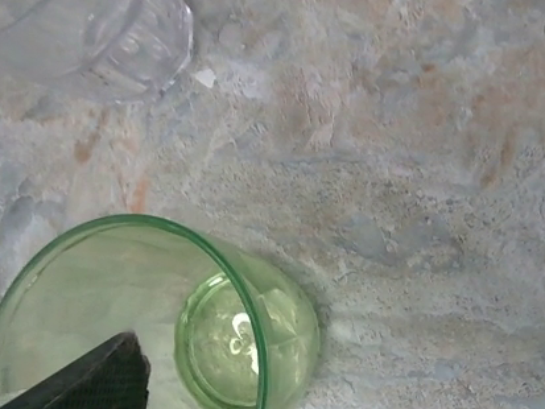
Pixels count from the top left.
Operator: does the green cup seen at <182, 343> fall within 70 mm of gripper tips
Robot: no
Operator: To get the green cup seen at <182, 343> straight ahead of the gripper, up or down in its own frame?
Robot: down
